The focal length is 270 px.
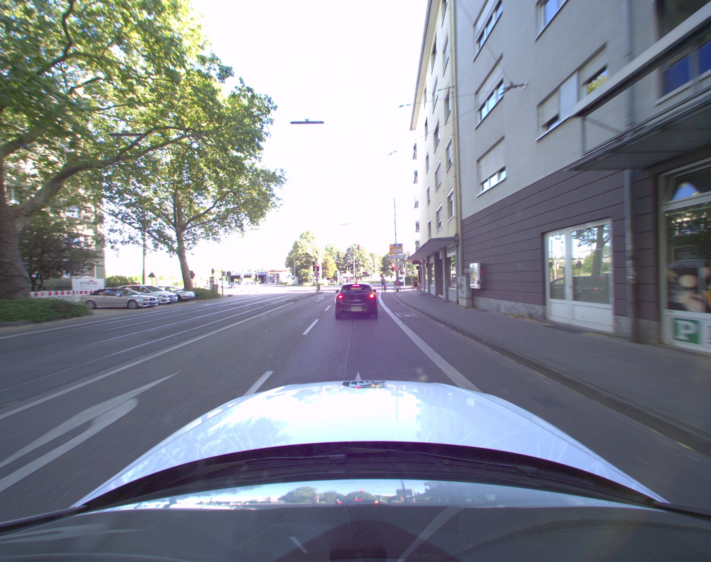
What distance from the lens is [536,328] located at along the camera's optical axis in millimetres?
6739

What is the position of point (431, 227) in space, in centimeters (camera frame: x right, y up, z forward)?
(544, 386, 2023)

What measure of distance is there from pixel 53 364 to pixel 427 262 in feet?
71.1

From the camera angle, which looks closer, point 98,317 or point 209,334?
point 209,334

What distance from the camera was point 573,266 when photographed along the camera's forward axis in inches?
260

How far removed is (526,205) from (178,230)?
98.3ft

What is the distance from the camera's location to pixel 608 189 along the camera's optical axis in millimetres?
5489

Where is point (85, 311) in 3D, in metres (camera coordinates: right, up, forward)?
(-14.69, -1.67, 14.22)

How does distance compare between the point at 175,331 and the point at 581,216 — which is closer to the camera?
the point at 581,216

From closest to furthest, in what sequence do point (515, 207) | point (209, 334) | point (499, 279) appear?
point (209, 334) < point (515, 207) < point (499, 279)

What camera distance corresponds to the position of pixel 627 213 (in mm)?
4984

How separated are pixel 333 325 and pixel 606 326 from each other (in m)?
7.17

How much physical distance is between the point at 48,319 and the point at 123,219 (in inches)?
505

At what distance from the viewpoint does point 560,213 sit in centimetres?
674

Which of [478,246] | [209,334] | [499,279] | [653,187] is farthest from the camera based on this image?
[478,246]

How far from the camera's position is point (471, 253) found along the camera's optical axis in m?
11.7

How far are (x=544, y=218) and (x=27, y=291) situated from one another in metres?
21.9

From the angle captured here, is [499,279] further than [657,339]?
Yes

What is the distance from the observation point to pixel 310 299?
21440 mm

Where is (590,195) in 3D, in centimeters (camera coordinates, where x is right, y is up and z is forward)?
(509, 184, 588)

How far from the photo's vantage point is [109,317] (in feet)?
45.0

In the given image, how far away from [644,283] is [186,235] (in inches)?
1357

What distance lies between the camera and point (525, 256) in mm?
8091
